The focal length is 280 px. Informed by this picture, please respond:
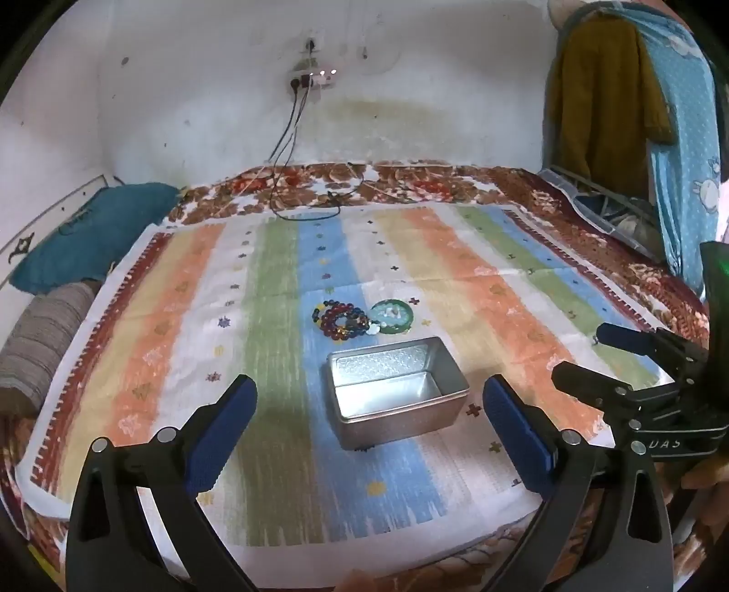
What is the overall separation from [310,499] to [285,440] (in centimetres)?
7.7

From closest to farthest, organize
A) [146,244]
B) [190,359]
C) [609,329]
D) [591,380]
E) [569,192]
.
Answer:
[591,380] → [609,329] → [190,359] → [146,244] → [569,192]

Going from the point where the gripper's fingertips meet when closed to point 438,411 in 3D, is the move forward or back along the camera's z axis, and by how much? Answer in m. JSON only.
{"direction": "forward", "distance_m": 0.141}

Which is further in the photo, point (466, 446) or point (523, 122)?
point (523, 122)

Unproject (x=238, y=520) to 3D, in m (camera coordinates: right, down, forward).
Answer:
(-0.130, 0.218, 0.190)

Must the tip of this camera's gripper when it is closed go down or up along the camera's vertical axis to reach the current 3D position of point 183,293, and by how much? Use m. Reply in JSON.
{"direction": "up", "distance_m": 0.048}

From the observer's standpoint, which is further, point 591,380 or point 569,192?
point 569,192

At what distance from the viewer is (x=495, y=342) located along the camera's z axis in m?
0.413

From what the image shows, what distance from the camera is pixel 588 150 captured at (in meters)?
0.836

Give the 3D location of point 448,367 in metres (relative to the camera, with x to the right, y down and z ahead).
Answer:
(0.093, 0.080, 0.317)

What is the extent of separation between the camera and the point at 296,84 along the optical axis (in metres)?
0.747

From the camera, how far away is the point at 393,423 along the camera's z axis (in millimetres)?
260

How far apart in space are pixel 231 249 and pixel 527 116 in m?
1.396

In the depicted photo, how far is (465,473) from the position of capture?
243 millimetres

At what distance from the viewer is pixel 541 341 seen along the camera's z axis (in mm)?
414

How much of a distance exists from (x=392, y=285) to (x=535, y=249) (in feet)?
1.615

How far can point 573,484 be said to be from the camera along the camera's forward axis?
0.147ft

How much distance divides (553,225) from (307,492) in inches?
44.07

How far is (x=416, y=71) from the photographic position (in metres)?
0.823

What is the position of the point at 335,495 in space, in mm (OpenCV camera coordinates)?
(-34, 193, 228)

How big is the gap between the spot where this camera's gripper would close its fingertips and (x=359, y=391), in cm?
22.6

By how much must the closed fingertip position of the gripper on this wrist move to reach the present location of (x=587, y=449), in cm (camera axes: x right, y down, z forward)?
(6.5, 0.9, -7.5)

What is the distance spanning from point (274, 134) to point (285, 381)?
37.39 inches

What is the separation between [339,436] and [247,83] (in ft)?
3.719

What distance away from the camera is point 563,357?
1.255ft

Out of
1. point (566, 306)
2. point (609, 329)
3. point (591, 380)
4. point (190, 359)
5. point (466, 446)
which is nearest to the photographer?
point (591, 380)

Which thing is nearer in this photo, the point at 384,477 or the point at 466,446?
the point at 384,477
